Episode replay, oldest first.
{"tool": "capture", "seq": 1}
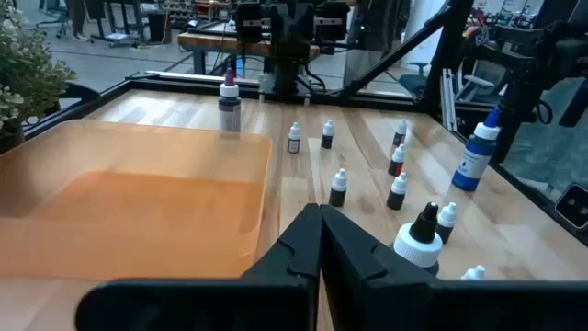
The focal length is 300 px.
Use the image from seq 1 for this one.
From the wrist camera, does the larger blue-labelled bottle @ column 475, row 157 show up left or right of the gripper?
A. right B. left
A. right
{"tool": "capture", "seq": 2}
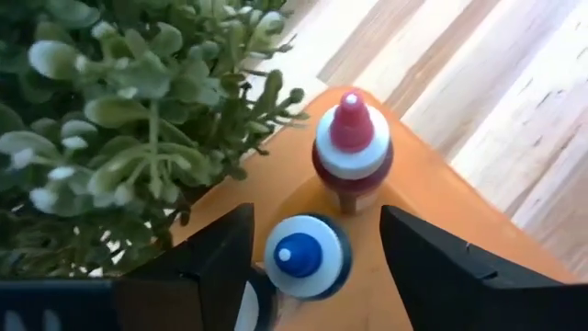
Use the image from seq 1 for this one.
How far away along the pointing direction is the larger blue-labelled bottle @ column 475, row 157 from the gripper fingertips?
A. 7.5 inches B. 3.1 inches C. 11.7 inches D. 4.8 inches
C. 11.7 inches
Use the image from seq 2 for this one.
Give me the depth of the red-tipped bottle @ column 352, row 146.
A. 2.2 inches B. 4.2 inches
B. 4.2 inches
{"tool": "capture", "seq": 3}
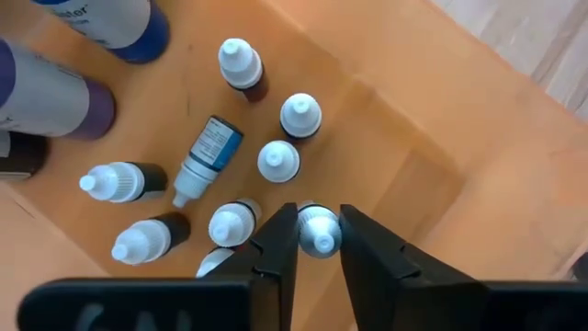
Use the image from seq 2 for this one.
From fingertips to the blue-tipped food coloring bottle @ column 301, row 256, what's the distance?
0.9 inches
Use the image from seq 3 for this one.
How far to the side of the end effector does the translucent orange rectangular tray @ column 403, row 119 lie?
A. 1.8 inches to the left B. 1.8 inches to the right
B. 1.8 inches to the right
